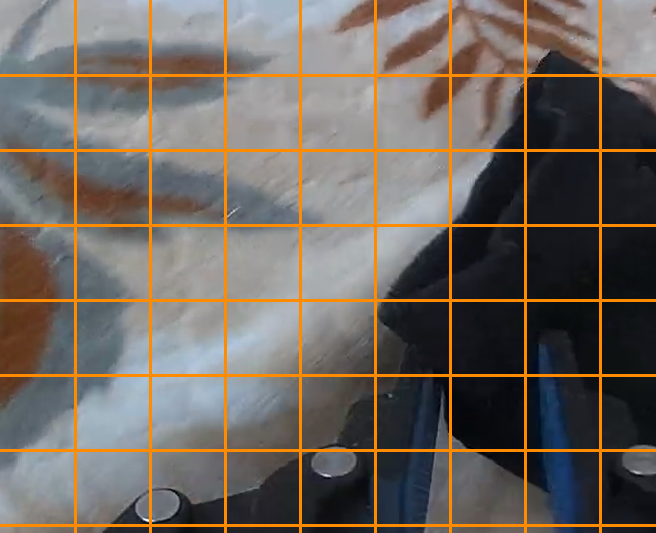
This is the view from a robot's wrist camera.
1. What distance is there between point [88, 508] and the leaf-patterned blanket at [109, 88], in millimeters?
102 millimetres.
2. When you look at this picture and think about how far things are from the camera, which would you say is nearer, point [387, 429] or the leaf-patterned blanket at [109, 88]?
Point [387, 429].
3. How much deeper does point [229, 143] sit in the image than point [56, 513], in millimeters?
51 millimetres.
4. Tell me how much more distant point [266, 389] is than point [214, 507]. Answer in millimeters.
37 millimetres.
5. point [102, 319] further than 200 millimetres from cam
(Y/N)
N.
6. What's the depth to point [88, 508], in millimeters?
98 millimetres.
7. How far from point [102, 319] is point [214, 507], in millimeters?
61 millimetres.
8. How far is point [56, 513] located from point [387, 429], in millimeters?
66 millimetres.
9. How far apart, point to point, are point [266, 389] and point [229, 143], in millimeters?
64 millimetres.
